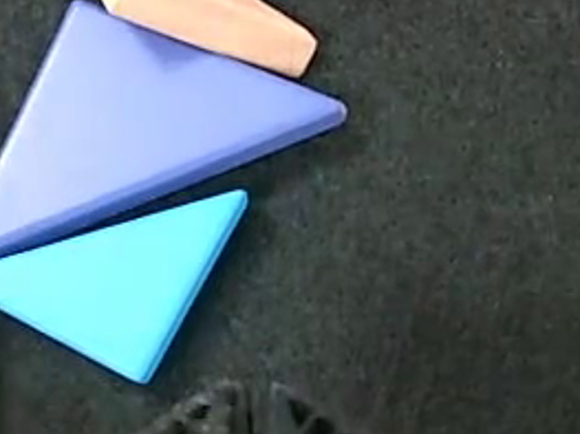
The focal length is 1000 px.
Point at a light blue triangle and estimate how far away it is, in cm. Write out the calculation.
Location: (113, 283)
Edge pixels: (97, 229), (142, 381)
Span in pixels = √((142 - 97)² + (381 - 229)²) = 159 px
Real span ≈ 2.6 cm
Depth = focal length × real span / span in pixels = 1000 × 2.6 / 159 = 16.4 cm
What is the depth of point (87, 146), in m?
0.164
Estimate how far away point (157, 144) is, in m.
0.164
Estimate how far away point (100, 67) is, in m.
0.166
